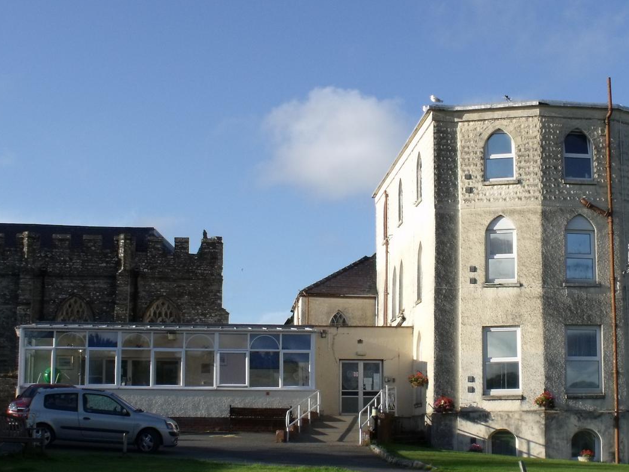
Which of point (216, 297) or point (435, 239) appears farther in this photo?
point (216, 297)

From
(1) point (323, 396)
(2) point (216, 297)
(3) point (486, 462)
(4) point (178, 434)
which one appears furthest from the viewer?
(2) point (216, 297)

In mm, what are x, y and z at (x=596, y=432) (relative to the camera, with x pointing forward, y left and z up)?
(27528, -7294, -5088)

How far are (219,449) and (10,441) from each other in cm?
590

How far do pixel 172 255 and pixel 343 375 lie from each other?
1592 cm

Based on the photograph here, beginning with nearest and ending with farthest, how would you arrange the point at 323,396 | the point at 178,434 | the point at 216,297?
the point at 178,434
the point at 323,396
the point at 216,297

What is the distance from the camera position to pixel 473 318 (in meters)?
28.4

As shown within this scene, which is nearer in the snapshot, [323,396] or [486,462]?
[486,462]

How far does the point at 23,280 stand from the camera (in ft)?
154

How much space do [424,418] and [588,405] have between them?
4.75 m

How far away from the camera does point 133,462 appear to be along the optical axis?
67.6 feet

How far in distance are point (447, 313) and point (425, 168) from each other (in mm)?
4328

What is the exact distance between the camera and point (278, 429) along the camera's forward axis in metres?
30.9

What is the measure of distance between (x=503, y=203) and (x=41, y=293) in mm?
25465

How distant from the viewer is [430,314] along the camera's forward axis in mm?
29195

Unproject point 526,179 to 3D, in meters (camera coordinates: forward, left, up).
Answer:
(28.71, -5.69, 1.50)

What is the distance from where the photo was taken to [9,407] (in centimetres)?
2581

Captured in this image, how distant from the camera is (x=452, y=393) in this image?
2835 centimetres

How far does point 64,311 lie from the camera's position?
4721cm

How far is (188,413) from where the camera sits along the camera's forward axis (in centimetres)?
3254

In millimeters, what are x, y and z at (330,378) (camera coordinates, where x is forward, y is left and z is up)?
(33925, -515, -4516)

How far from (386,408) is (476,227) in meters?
5.98
